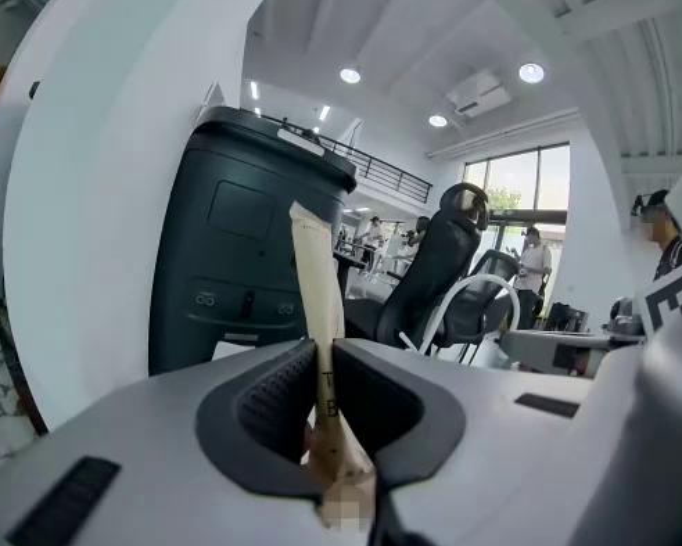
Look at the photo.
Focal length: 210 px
When you look at this photo, can you tell me which of the two, pixel <499, 205> or pixel <171, 319>, is positioned farther away from the camera that took it? Tell me briefly.

Pixel <499, 205> is farther.

Am I right that pixel <459, 415> is closer to the camera than pixel <169, 128>, or not?

yep

Say the depth of pixel <406, 179>. [meters] Tell me briefly.

6.32 meters from the camera.

How much distance separates the camera from pixel <270, 49> in meters? Tell me briefly.

Pixel <270, 49> sits about 3.12 meters away.

